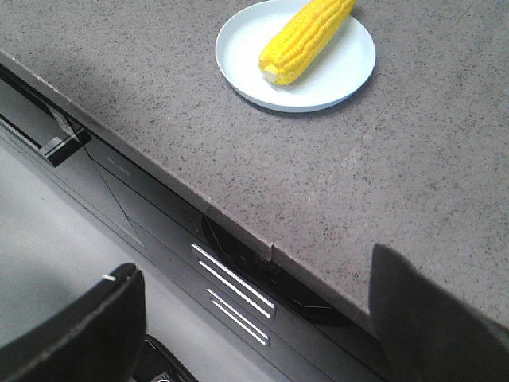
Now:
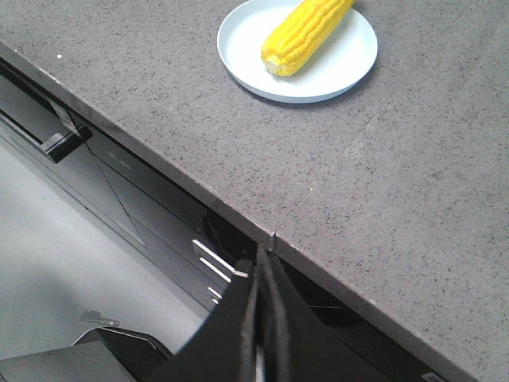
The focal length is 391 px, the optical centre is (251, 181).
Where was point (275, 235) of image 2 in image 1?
[273, 245]
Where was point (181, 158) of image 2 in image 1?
[180, 168]
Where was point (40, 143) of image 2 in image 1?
[39, 147]
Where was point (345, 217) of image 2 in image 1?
[343, 228]
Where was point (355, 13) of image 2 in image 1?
[352, 21]
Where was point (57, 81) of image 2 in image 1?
[55, 90]
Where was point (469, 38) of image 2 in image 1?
[467, 45]
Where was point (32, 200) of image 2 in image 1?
[31, 200]
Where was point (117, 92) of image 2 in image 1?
[115, 101]
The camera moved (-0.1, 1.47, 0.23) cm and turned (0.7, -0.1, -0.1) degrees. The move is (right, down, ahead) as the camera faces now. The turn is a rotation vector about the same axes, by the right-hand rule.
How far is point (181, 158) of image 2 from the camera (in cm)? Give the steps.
Same point in image 1: (180, 168)
Lens distortion: small
Without the rotation = (180, 168) rotated by (-0.7, 0.1, 0.1) degrees = (181, 173)
Shift in y = 173 - 158 = 15 px
Pixels from centre = 173 - 181 = -8 px
Depth = (focal length * move down - pixels from centre * move ahead) / shift = (391 * 1.47 - (-8) * 0.23) / 15 = (574.77 - (-1.84)) / 15 = 576.61 / 15 = 38.4 cm
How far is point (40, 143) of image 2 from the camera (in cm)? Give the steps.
Same point in image 1: (39, 147)
Lens distortion: small
Without the rotation = (39, 147) rotated by (-0.7, 0.1, 0.1) degrees = (40, 151)
Shift in y = 151 - 143 = 8 px, too small to triangulate
Depth by eye ≈ 64.8 cm
